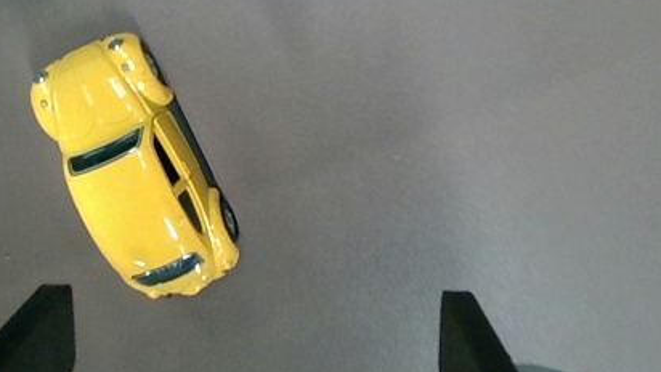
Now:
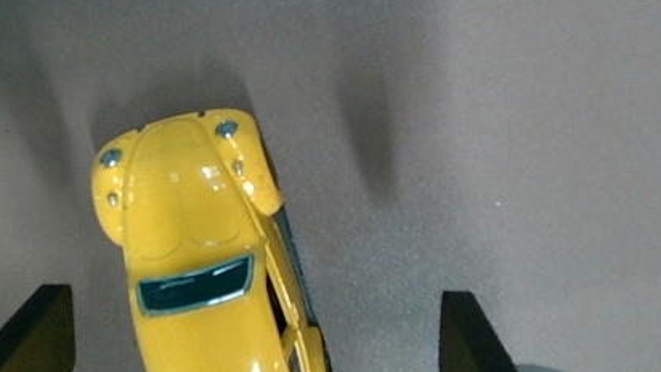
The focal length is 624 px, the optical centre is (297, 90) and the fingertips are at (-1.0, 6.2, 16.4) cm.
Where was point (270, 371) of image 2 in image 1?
[165, 205]
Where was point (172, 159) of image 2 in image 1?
[80, 70]
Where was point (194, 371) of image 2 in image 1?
[111, 210]
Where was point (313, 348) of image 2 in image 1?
[210, 199]
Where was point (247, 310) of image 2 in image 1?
[140, 161]
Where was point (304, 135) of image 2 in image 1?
[183, 46]
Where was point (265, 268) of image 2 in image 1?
[153, 134]
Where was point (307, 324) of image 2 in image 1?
[206, 184]
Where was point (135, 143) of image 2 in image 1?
[57, 65]
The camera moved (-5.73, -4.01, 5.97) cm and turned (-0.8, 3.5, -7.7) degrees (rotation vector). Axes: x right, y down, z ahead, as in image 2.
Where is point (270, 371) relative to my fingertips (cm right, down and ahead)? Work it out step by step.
Match in image 1: (165, 205)
Lens distortion: small
Without the rotation = (165, 205) rotated by (0.8, -3.5, 7.7) degrees = (111, 176)
Parallax in y = 176 − 371 = -195 px
Pixels from centre = 176 − 90 = 86 px
Depth = (focal length × move down − pixels from centre × move ahead) / parallax = (624 × (-4.01) − 86 × 5.97) / (-195) = (-2502.24 − 513.42) / (-195) = -3015.66 / (-195) = 15.5 cm
Right of the camera = (x − centre x) × depth / focal length = (270 − 297) × 15.5 / 624 = -0.7 cm
Down from the camera = (y − centre y) × depth / focal length = (371 − 90) × 15.5 / 624 = 7.0 cm
Offset = (right, down, depth) − fingertips = (-0.7, 7.0, 15.5) − (-1.0, 6.2, 16.4) = (0.3, 0.8, -0.9) cm
If I closed now, would that point be between the fingertips? yes
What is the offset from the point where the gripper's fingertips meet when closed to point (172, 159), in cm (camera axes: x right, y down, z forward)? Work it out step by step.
Match in image 1: (80, 70)
Lens distortion: small
Without the rotation = (80, 70) rotated by (0.8, -3.5, 7.7) degrees = (42, 29)
Parallax in x = 42 − 172 = -130 px
Pixels from centre = 42 − 297 = -255 px
Depth = (focal length × move right − pixels from centre × move ahead) / parallax = (624 × (-5.73) − (-255) × 5.97) / (-130) = (-3575.52 − (-1522.35)) / (-130) = -2053.17 / (-130) = 15.8 cm
Right of the camera = (x − centre x) × depth / focal length = (172 − 297) × 15.8 / 624 = -3.2 cm
Down from the camera = (y − centre y) × depth / focal length = (159 − 90) × 15.8 / 624 = 1.7 cm
Offset = (right, down, depth) − fingertips = (-3.2, 1.7, 15.8) − (-1.0, 6.2, 16.4) = (-2.2, -4.5, -0.6) cm
If I closed now, would that point be between the fingertips? no
